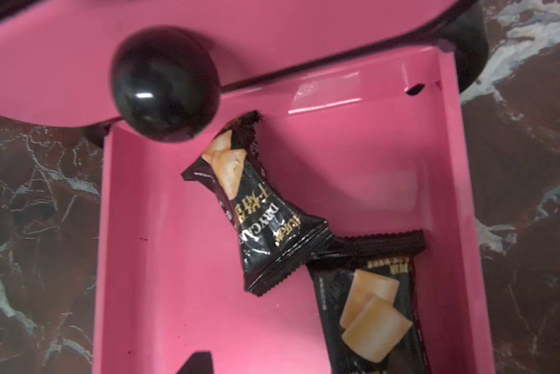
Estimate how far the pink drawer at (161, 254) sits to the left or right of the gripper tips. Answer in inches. left by 3.2
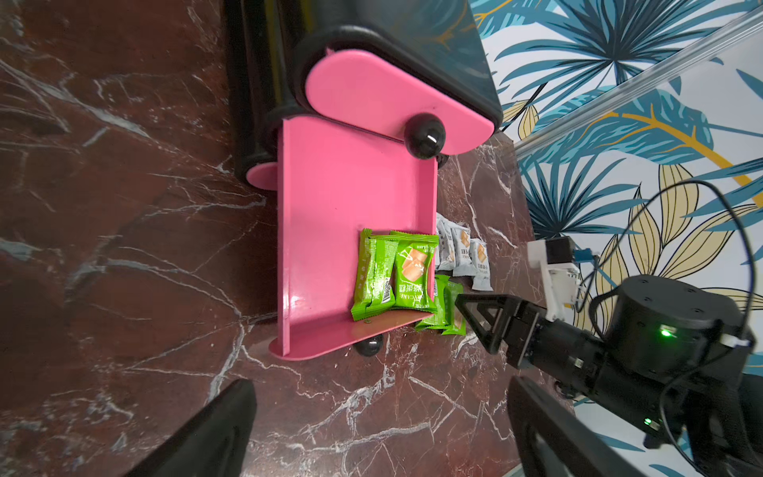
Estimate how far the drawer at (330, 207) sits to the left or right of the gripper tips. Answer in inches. left by 1.8
